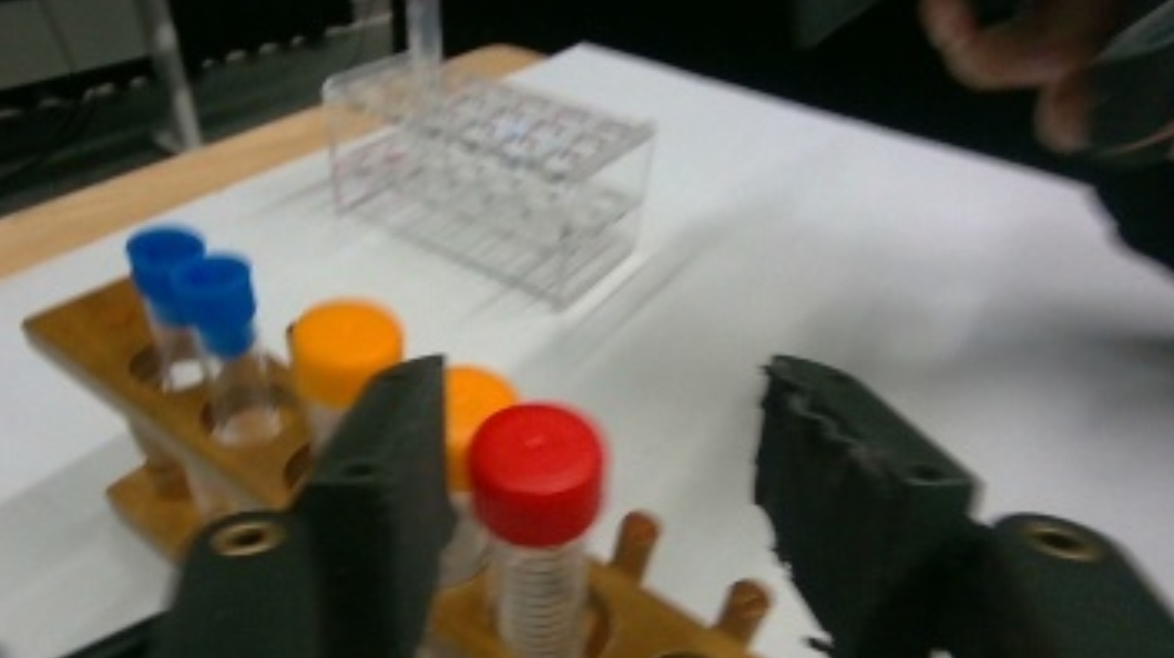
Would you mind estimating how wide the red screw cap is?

~1.9 cm.

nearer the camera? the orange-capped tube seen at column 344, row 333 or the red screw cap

The red screw cap.

